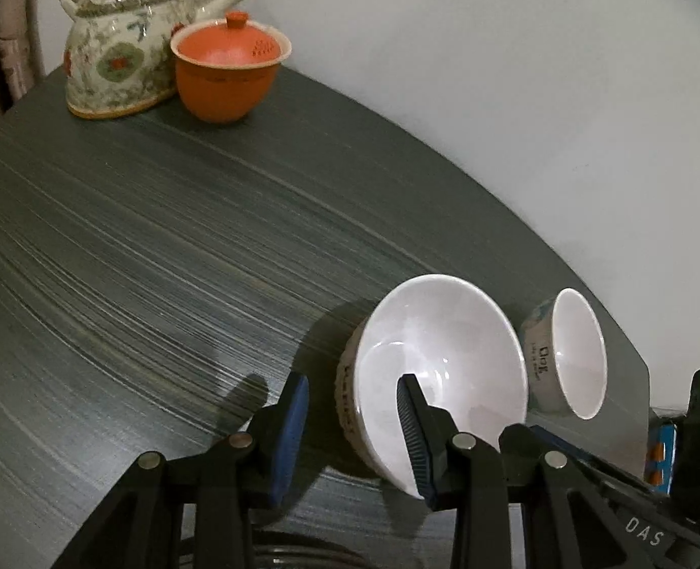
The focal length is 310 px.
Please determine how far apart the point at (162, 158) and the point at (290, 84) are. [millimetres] Approximately 154 millimetres.
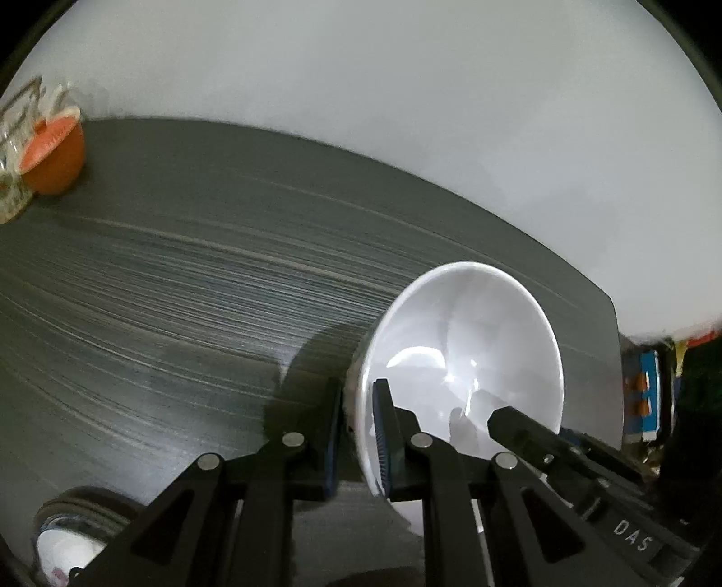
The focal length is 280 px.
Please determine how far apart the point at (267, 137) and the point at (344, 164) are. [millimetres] Approximately 87 millimetres.
